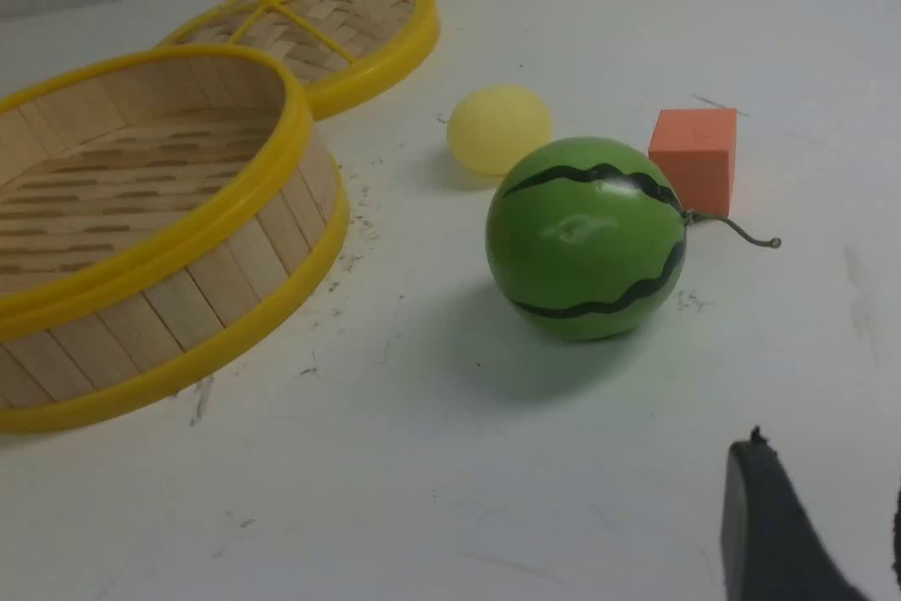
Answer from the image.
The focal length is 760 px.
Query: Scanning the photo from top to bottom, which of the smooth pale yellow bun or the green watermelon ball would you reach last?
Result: The green watermelon ball
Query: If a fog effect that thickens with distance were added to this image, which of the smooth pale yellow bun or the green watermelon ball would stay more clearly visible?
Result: The green watermelon ball
